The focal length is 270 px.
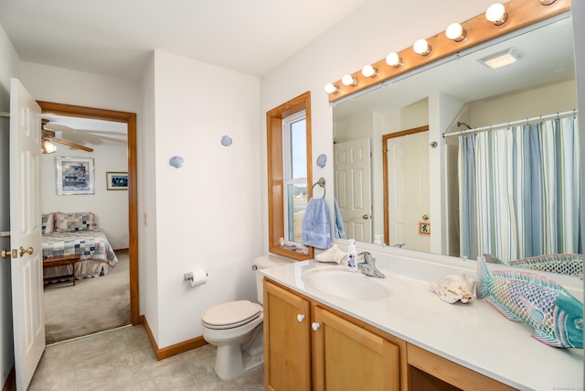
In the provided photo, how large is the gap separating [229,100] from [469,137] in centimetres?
197

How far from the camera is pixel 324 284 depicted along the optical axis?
158 centimetres

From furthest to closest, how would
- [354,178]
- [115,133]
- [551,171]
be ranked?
[115,133]
[354,178]
[551,171]

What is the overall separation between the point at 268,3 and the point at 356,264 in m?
1.63

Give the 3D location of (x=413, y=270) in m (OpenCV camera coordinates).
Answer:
(0.63, 0.39, 1.43)

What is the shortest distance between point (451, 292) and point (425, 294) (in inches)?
4.8

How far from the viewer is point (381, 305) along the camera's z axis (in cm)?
111

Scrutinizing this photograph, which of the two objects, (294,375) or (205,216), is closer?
(294,375)

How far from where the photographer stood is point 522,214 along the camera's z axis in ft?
3.64

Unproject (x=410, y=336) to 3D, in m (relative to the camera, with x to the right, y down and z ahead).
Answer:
(0.38, 0.45, 0.88)

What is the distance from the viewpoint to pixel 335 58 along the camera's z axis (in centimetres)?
187

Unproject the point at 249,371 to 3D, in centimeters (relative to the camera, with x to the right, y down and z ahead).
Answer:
(-31, 128, 200)

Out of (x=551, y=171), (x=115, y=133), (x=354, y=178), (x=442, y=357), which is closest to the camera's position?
(x=442, y=357)

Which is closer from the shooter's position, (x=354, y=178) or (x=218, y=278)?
(x=354, y=178)

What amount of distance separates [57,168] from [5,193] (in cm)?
443

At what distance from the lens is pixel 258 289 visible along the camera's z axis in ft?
7.43

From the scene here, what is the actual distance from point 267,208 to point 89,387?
1806mm

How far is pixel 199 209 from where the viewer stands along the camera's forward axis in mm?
2348

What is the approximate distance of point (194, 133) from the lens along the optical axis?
2.31m

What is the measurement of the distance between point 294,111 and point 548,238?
1881 mm

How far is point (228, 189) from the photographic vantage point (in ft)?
8.23

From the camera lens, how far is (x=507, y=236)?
1.15 meters
